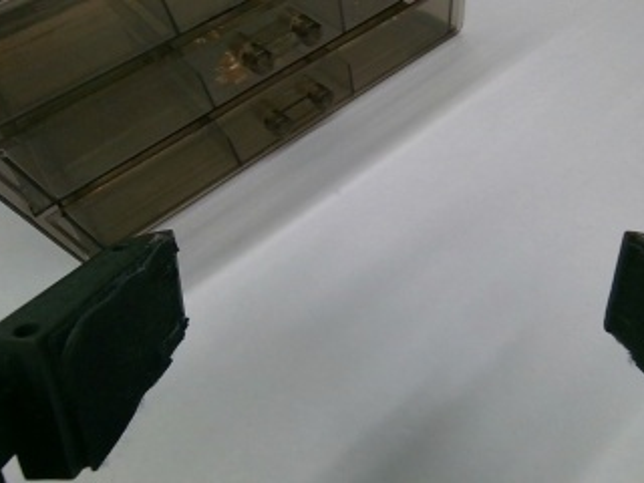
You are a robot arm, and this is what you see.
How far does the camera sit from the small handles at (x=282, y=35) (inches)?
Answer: Close to 7.3 inches.
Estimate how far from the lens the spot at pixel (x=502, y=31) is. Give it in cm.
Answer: Around 24.6 centimeters.
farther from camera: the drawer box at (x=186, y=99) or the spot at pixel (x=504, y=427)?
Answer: It would be the drawer box at (x=186, y=99).
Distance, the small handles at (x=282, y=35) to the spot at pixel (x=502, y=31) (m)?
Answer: About 0.141 meters.
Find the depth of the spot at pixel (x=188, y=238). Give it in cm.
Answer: Depth: 20.3 centimeters.
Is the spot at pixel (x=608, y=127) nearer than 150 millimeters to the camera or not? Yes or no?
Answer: no
